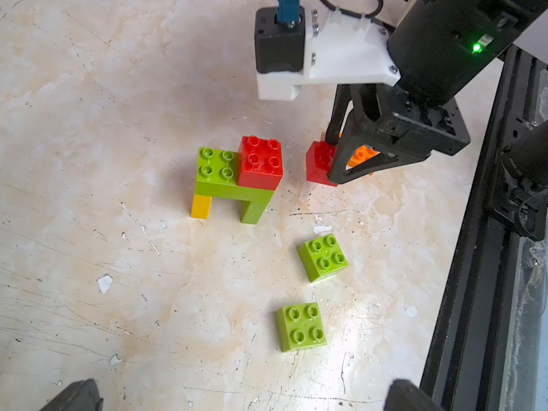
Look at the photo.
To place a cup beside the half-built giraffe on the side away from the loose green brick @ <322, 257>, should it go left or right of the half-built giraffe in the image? left
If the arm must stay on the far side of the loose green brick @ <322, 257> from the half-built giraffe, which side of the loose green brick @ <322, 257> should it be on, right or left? right
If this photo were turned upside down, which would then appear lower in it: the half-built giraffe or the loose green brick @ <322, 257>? the half-built giraffe
